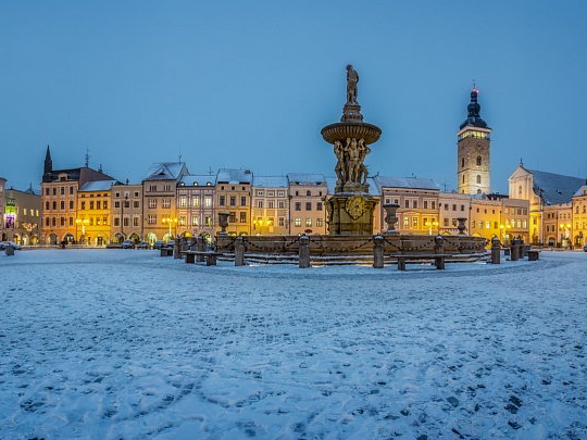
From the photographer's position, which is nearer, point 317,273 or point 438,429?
point 438,429

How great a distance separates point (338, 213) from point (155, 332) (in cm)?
1651

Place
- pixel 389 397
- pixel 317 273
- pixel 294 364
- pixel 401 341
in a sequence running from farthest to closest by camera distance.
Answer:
1. pixel 317 273
2. pixel 401 341
3. pixel 294 364
4. pixel 389 397

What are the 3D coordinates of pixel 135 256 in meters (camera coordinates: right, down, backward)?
(-11.31, 2.65, -29.61)

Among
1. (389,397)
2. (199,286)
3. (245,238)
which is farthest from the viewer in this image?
(245,238)

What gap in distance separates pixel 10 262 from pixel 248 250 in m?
13.5

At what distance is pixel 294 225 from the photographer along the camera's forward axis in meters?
67.4

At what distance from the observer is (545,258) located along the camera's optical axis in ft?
112

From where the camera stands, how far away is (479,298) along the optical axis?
1012 cm

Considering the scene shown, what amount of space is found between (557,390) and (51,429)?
4.44 meters

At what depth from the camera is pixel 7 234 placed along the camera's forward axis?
7031 centimetres

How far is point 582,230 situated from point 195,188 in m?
70.4

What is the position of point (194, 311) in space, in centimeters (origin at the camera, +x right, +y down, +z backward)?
(-190, 174, -797)

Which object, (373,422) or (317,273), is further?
(317,273)

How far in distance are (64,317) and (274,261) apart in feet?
42.9

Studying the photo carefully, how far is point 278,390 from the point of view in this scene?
157 inches

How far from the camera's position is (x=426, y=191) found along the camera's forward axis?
73.1 meters

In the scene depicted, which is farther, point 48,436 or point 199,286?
point 199,286

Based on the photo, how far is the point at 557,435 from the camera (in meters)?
3.32

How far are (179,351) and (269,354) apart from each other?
3.71 ft

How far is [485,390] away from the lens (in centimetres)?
413

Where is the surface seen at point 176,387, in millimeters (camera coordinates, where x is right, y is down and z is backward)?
(-1124, 1606, -3997)

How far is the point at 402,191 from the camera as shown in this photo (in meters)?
71.6
